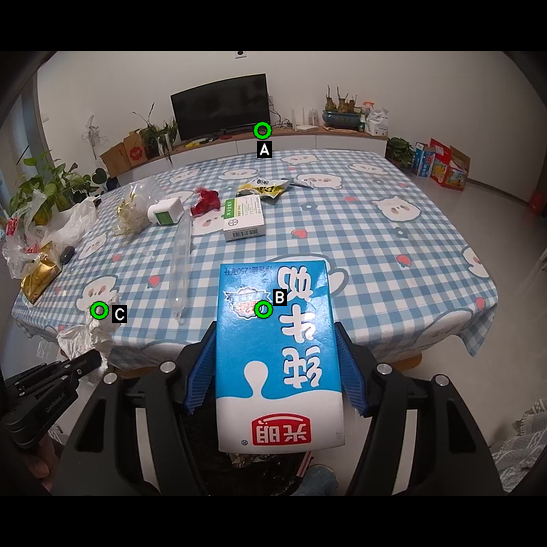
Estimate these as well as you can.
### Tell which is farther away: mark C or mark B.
That would be mark C.

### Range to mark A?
Close to 131.4 cm.

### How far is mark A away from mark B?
About 162.6 cm apart.

